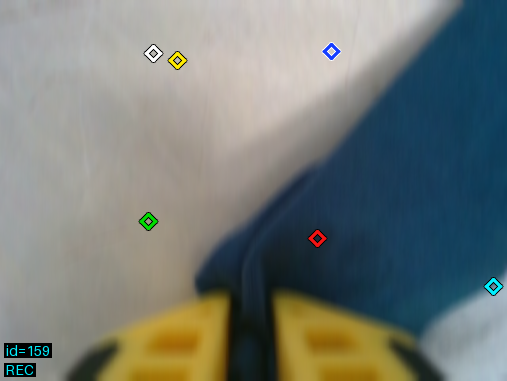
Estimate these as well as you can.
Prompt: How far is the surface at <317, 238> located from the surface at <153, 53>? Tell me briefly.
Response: That's roughly 65 millimeters.

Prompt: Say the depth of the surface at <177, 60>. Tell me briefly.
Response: 80 millimeters, roughly.

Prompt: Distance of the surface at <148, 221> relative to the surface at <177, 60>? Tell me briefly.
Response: Close to 43 millimeters.

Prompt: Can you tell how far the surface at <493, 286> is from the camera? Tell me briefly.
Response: Roughly 97 millimeters.

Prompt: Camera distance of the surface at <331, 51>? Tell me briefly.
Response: Around 91 millimeters.

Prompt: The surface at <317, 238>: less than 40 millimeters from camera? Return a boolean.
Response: False

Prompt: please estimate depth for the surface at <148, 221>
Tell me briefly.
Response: The depth is 85 millimeters.

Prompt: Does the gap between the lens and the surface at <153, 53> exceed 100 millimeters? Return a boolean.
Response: False

